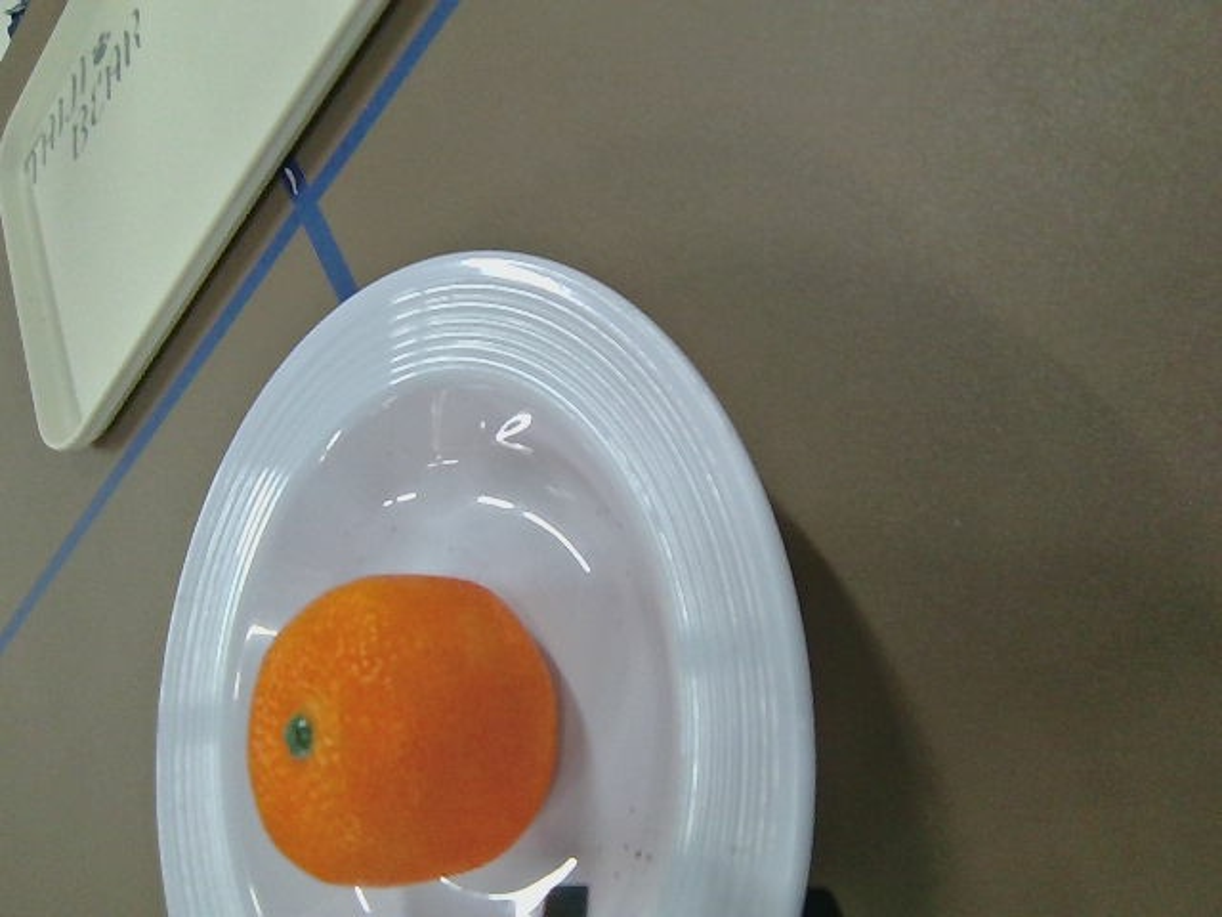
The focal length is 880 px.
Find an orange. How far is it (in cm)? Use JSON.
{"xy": [401, 744], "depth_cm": 17.3}
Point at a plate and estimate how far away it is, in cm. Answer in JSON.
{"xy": [485, 421], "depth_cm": 20.9}
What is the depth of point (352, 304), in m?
0.227
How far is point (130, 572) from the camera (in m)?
0.375
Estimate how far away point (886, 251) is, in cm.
19.3
